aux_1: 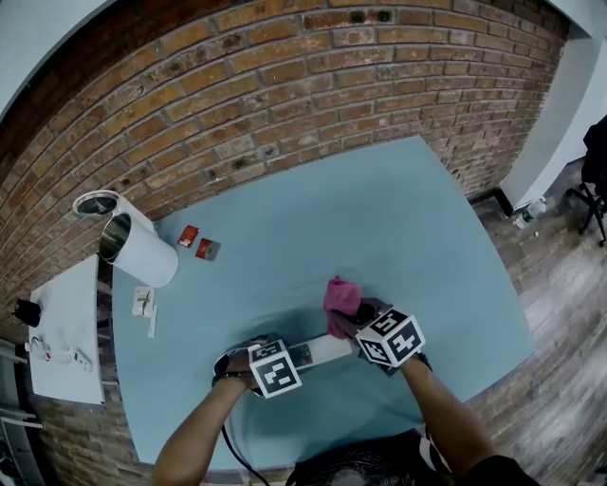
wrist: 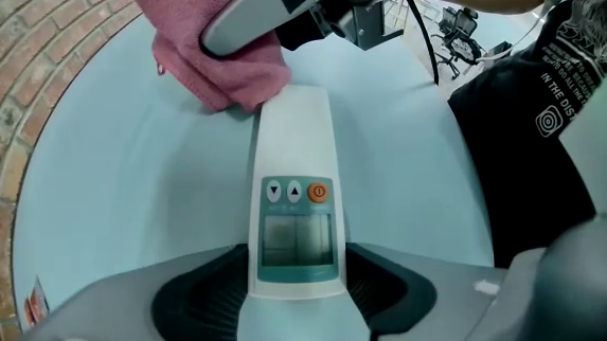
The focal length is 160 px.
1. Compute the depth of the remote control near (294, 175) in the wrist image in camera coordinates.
0.106 m.
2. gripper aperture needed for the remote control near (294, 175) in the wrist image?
0.058 m.
